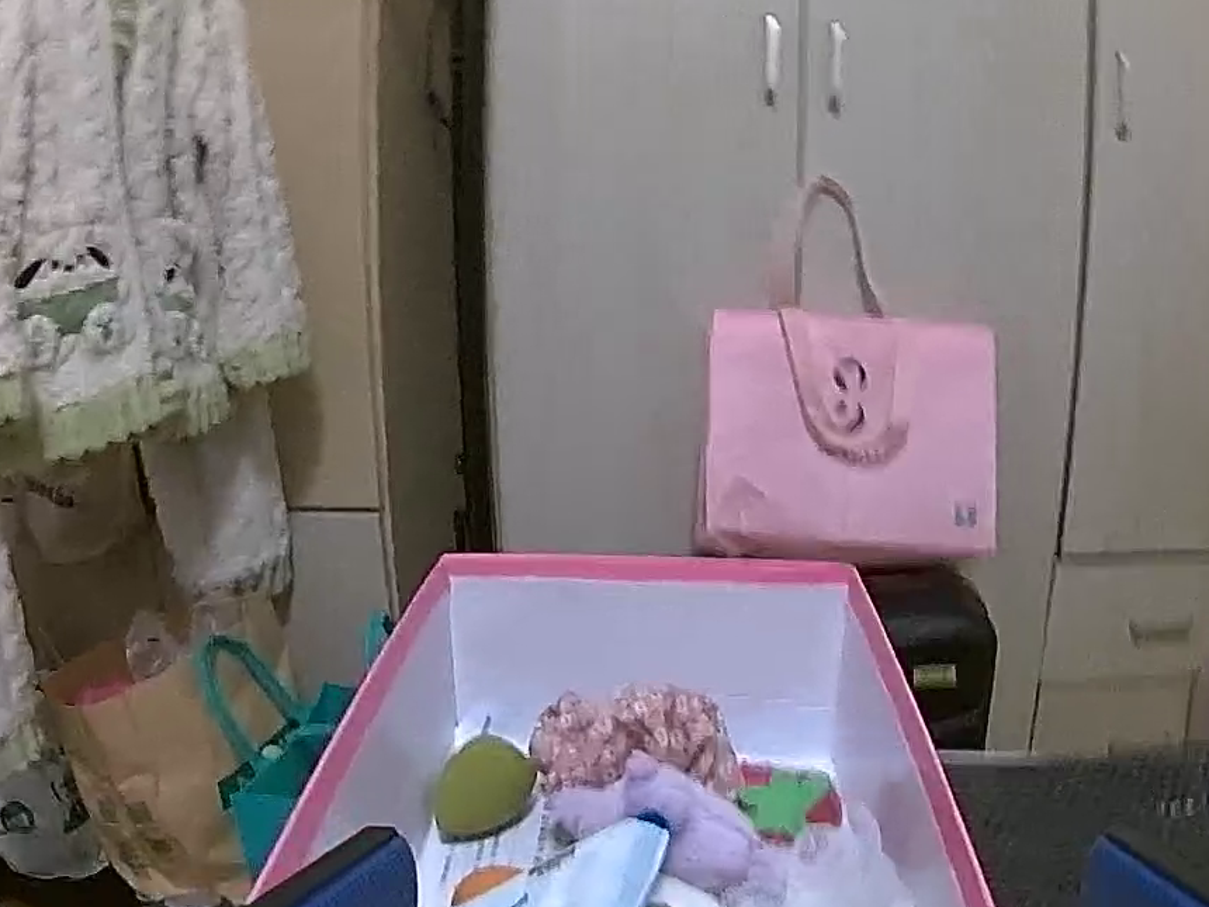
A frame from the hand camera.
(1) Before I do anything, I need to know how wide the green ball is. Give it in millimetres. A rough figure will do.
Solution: 41 mm wide.
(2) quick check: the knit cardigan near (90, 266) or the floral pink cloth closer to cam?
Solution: The floral pink cloth is closest.
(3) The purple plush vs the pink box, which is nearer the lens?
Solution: Should be the purple plush.
